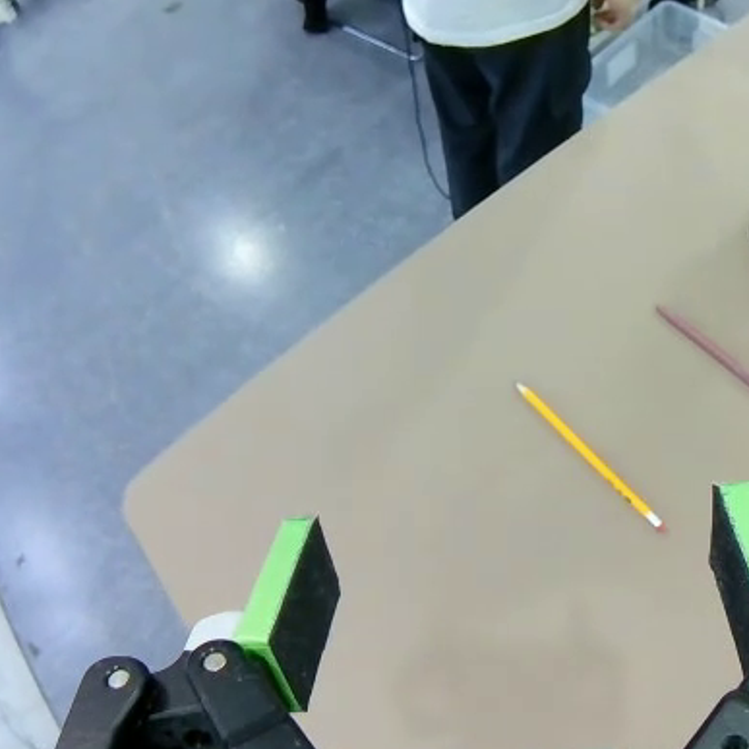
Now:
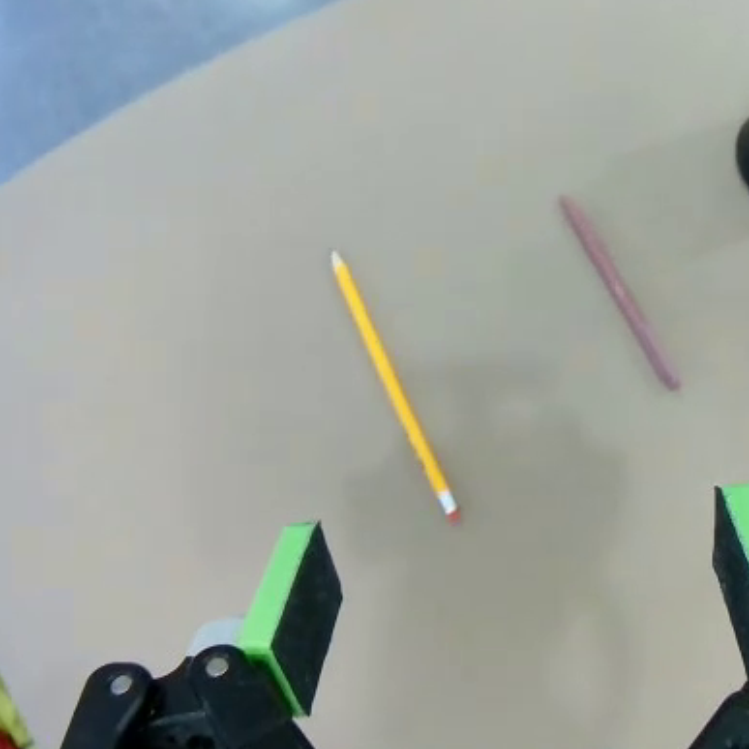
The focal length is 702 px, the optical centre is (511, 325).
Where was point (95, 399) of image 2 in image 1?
[358, 539]
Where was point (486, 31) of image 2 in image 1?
[564, 216]
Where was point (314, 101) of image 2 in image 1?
[464, 291]
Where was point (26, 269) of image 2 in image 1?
[264, 461]
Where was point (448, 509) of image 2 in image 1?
[656, 527]
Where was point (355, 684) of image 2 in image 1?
[628, 682]
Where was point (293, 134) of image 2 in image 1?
[457, 316]
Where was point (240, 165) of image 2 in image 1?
[426, 346]
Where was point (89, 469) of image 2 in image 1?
[365, 593]
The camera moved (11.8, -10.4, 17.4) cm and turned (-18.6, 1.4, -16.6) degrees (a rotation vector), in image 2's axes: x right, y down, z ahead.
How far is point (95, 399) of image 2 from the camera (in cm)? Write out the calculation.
In image 1: (358, 539)
Lens distortion: too large to triangulate
Estimated depth ≈ 42.0 cm
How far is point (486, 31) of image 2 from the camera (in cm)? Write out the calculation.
In image 1: (564, 216)
Lens distortion: too large to triangulate
Estimated depth ≈ 47.1 cm
